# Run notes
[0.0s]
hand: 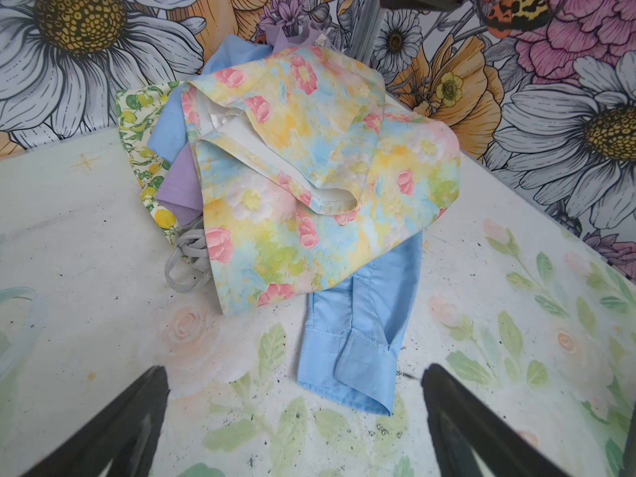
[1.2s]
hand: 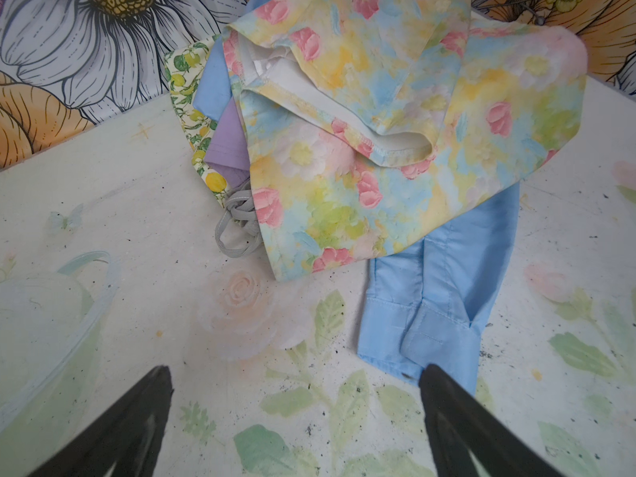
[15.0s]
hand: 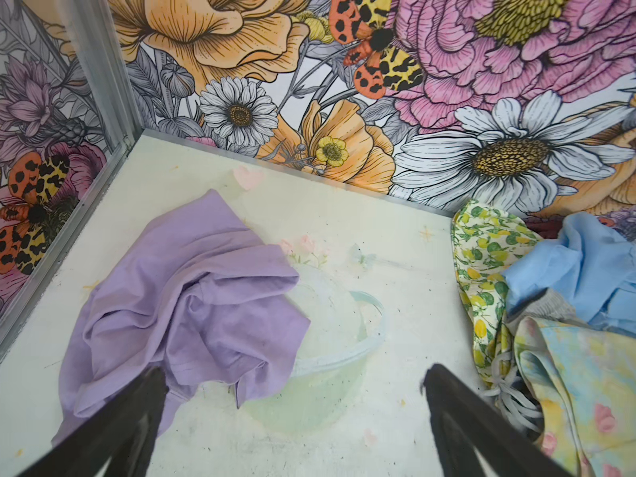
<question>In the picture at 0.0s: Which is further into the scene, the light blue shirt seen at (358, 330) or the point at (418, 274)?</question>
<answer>point at (418, 274)</answer>
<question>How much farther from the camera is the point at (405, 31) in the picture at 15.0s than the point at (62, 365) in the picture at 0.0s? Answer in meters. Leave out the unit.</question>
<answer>0.098</answer>
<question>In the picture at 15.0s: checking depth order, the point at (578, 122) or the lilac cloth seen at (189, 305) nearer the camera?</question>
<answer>lilac cloth seen at (189, 305)</answer>
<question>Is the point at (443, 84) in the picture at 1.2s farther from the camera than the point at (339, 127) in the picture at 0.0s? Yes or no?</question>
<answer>no</answer>
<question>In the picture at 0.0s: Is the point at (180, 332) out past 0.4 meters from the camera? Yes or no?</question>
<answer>no</answer>
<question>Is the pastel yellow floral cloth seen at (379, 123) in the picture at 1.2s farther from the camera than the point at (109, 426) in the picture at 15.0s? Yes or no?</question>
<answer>yes</answer>
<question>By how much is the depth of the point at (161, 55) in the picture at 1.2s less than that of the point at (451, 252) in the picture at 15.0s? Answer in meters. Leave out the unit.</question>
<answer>0.127</answer>
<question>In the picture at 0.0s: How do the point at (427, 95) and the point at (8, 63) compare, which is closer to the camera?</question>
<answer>point at (8, 63)</answer>
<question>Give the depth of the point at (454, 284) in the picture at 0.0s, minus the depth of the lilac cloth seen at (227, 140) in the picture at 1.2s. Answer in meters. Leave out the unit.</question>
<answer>0.109</answer>
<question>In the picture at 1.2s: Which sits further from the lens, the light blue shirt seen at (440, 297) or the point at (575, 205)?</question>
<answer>point at (575, 205)</answer>
